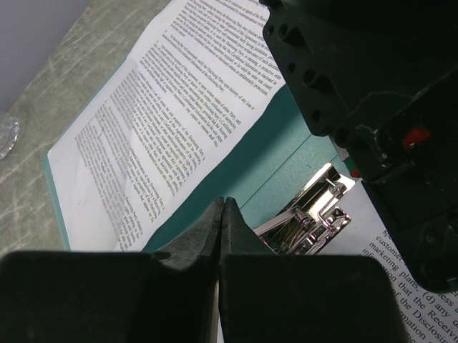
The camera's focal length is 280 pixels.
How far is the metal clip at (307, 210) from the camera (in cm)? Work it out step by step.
Actual size ≈ 3.0 cm
Edge pixels: (294, 196), (332, 237)
Apparent size = √((332 - 294)² + (237 - 196)²) = 56 px
Distance from the camera = focal length · actual size / apparent size = 280 · 3.0 / 56 = 15.0 cm
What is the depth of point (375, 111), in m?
0.06
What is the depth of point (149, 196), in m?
0.22
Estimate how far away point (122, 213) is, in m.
0.23
